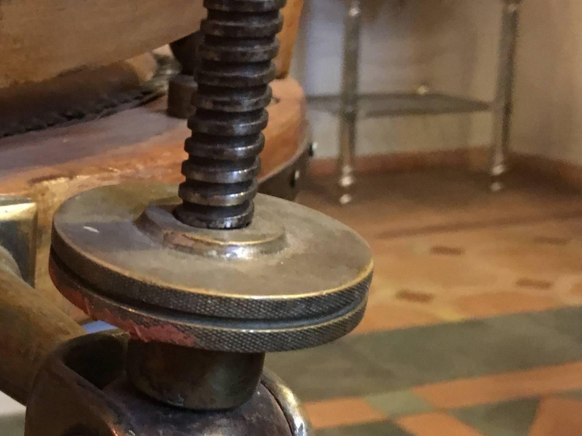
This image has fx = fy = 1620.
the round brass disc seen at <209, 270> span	9 centimetres
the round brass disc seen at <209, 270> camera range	46 centimetres
